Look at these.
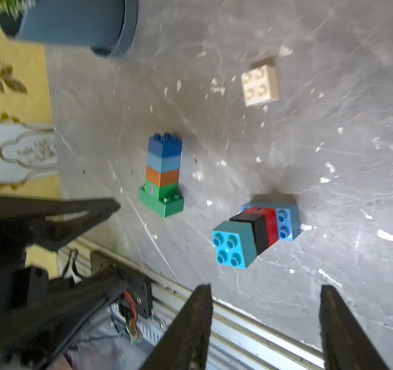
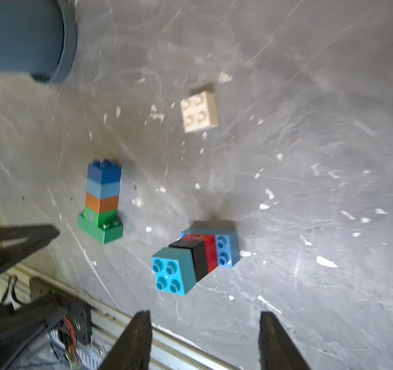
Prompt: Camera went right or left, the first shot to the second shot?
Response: right

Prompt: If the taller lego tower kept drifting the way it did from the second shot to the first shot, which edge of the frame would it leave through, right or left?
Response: right

